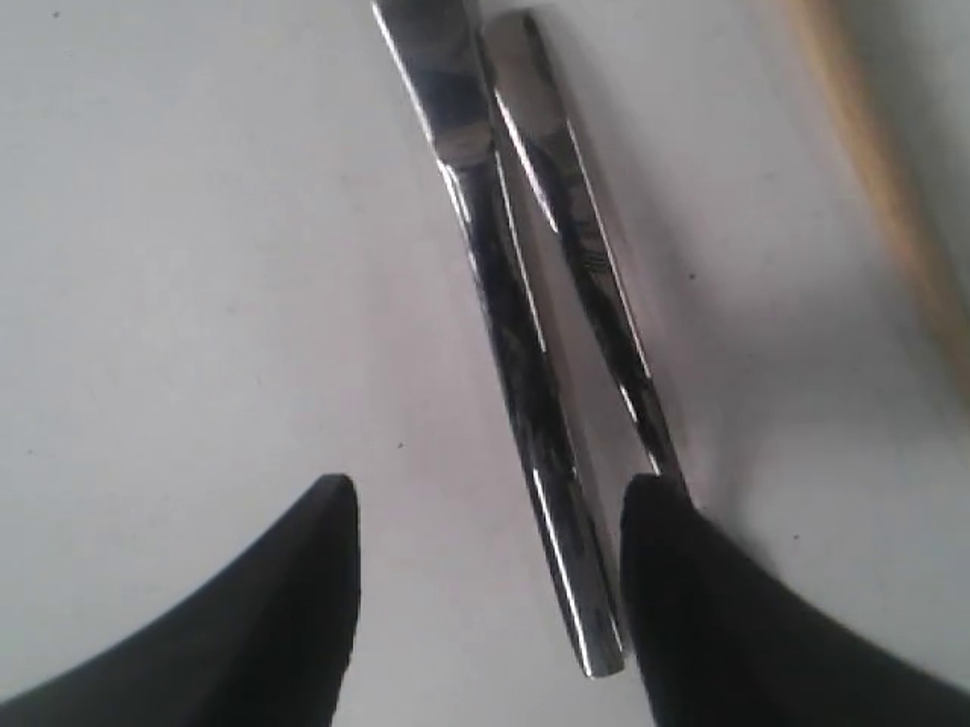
To increase the gap between the steel knife handle located at [508, 333] and the wooden chopstick located at [893, 197] by moving only the steel knife handle located at [508, 333], do I sweep it left or right in the image? Answer: left
After rotating the picture a whole turn, is the wooden chopstick located at [893, 197] on the right or left of the steel knife handle located at [508, 333]? Answer: right
